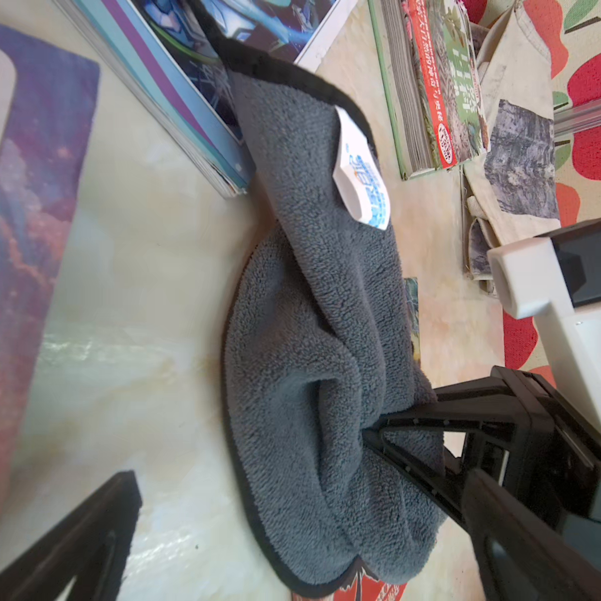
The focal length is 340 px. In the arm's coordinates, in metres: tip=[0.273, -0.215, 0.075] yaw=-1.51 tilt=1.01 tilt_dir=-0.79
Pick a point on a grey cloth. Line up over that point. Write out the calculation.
Grey cloth: pixel (305, 338)
Spot straight below the gripper: (182, 442)
Error right in the picture ≈ 0.035 m
Error up in the picture ≈ 0.039 m
Picture right, in the arm's axes = (cos(yaw), sin(yaw)) = (cos(-1.51), sin(-1.51)) = (0.061, -0.998)
Picture up, in the arm's axes = (-sin(yaw), cos(yaw)) = (0.998, 0.061)
Move = error right × picture right + error up × picture up = 0.035 × (0.061, -0.998) + 0.039 × (0.998, 0.061) = (0.041, -0.033) m
Target = tip + move = (0.273, -0.215) + (0.041, -0.033) = (0.314, -0.248) m
Length of the move = √(0.041² + (-0.033)²) = 0.053 m
Lined up to begin with (within 0.02 m)? 0.053 ≥ 0.02, so no
